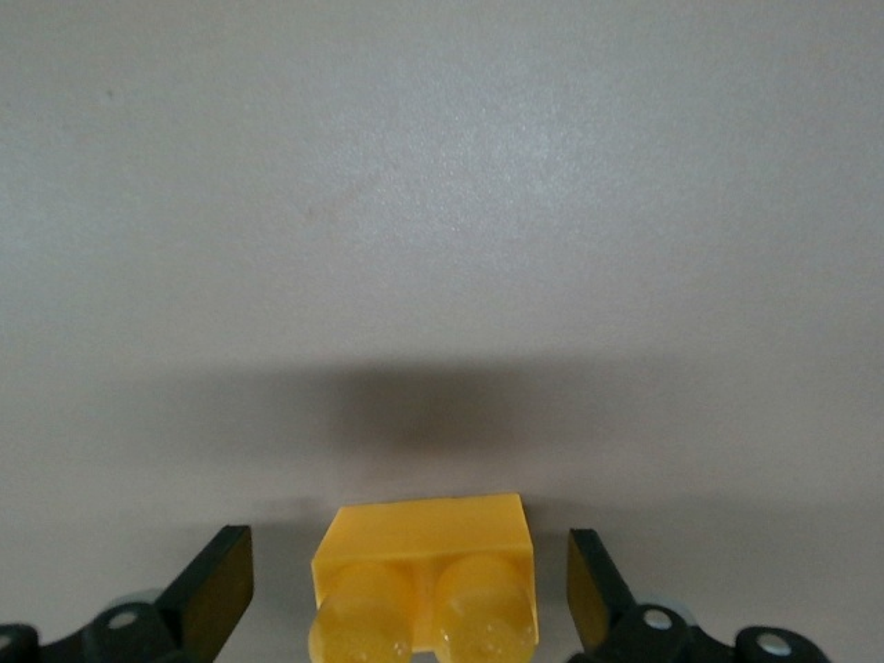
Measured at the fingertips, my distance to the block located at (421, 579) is 2.0 cm.
